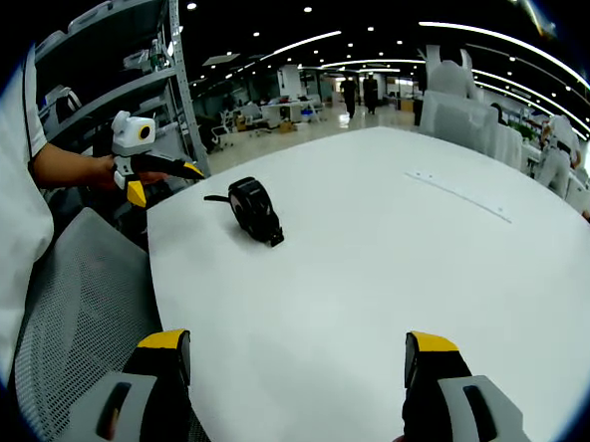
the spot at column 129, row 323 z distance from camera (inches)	7.5
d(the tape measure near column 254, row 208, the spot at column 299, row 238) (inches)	3.1
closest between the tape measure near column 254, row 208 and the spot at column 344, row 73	tape measure near column 254, row 208
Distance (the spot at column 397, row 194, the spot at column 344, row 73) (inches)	259.4
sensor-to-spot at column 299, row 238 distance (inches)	12.3
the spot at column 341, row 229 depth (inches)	12.1
